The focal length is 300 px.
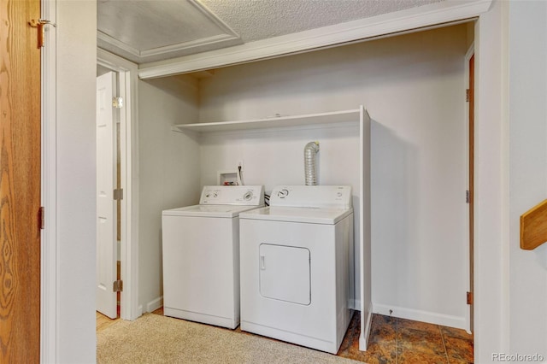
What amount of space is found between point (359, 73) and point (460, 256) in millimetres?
1739

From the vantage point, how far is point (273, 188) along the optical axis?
2875 millimetres

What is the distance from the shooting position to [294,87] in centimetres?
292

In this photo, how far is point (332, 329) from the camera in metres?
2.04

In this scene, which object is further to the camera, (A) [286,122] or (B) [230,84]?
(B) [230,84]

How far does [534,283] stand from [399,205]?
3.81ft

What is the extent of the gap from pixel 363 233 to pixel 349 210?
45 centimetres

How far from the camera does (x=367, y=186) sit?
2.33 meters

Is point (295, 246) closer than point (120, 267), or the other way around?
point (295, 246)

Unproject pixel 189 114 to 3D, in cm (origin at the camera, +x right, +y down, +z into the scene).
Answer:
(-89, -72, 319)

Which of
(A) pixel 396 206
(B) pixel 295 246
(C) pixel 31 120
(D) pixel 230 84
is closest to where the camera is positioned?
(C) pixel 31 120

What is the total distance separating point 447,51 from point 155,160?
104 inches

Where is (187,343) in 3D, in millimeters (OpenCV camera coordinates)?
(-628, 1184, 2197)

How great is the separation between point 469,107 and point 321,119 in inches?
43.3

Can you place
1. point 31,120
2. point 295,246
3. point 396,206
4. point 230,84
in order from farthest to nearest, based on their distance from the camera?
point 230,84
point 396,206
point 295,246
point 31,120

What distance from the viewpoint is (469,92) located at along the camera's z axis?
2.25 meters

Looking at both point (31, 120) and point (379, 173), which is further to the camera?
point (379, 173)

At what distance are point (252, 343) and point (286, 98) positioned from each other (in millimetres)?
2154

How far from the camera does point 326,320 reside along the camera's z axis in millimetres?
2049

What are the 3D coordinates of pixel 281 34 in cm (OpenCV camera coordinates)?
(6, -104, 212)

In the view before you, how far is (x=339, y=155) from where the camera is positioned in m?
2.73

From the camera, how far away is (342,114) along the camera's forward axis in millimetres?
2352

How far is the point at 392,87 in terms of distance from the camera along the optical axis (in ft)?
8.38
